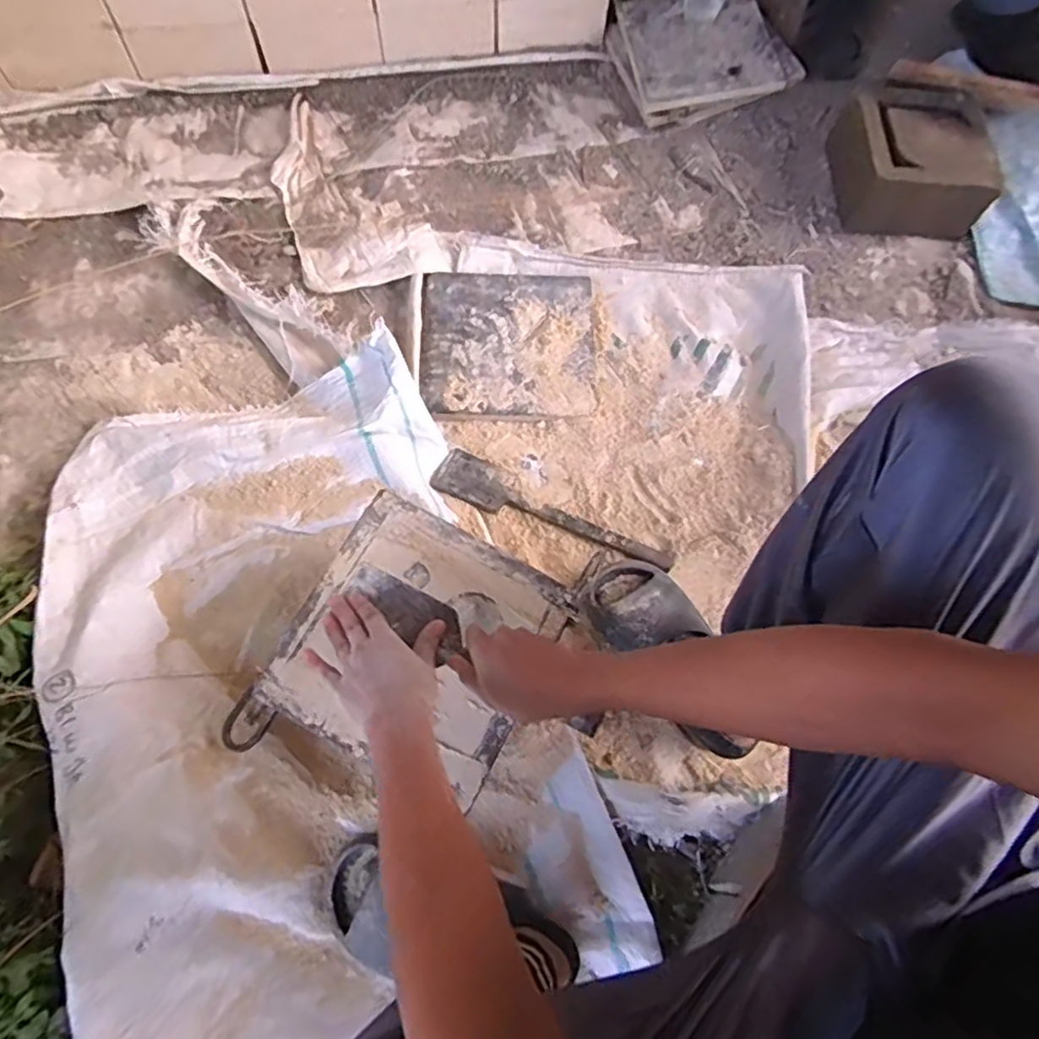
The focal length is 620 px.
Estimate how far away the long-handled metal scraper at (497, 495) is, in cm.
81.7
